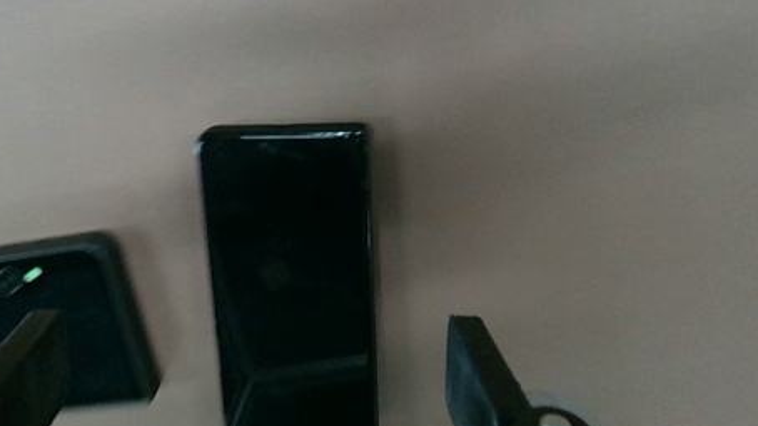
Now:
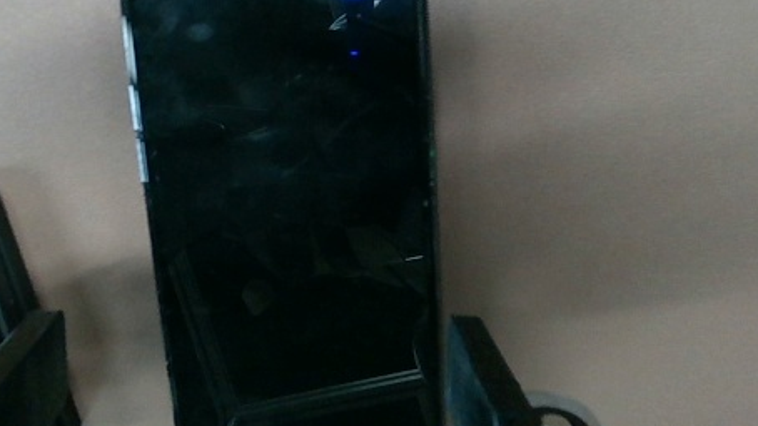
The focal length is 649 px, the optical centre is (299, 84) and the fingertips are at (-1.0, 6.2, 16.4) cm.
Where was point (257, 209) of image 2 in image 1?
[269, 262]
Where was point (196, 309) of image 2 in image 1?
[236, 313]
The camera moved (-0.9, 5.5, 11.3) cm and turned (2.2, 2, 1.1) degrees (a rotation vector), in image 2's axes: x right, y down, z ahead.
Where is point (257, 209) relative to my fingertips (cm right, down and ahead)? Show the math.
In image 1: (269, 262)
Lens distortion: small
Without the rotation = (269, 262) rotated by (-2.2, -2, -1.1) degrees = (249, 290)
Shift in y = 290 − 209 = 81 px
Pixels from centre = 290 − 84 = 206 px
Depth = (focal length × move down − pixels from centre × move ahead) ÷ shift = (649 × 5.5 − 206 × 11.3) ÷ 81 = (3569.5 − 2327.8) ÷ 81 = 1241.7 ÷ 81 = 15.3 cm
Right of the camera = (x − centre x) × depth ÷ focal length = (257 − 299) × 15.3 ÷ 649 = -1.0 cm
Down from the camera = (y − centre y) × depth ÷ focal length = (209 − 84) × 15.3 ÷ 649 = 2.9 cm
From the fingertips = (right, down, depth) − fingertips = (-1.0, 2.9, 15.3) − (-1.0, 6.2, 16.4) = (0.0, -3.3, -1.1) cm
Between the fingers? no
